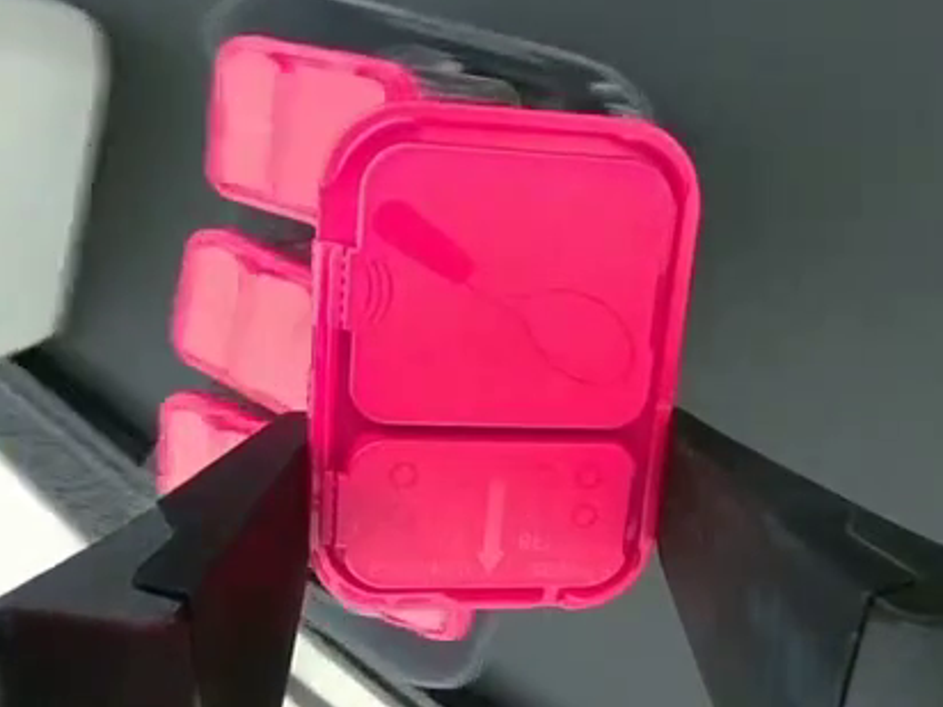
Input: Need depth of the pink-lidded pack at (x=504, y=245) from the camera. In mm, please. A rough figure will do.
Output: 89 millimetres, roughly.
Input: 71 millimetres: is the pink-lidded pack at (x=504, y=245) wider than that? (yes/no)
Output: no
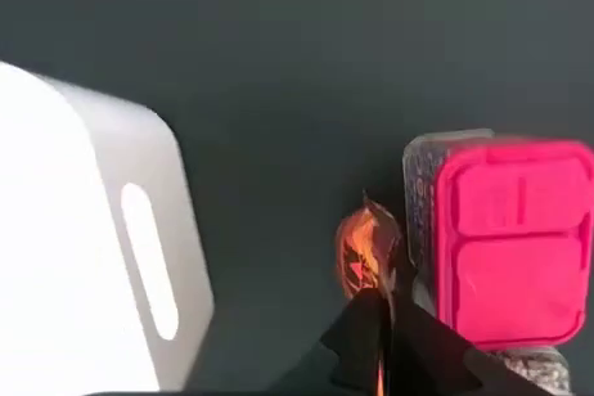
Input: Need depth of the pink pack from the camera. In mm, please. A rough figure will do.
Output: 121 millimetres, roughly.
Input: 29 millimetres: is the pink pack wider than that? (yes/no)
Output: yes
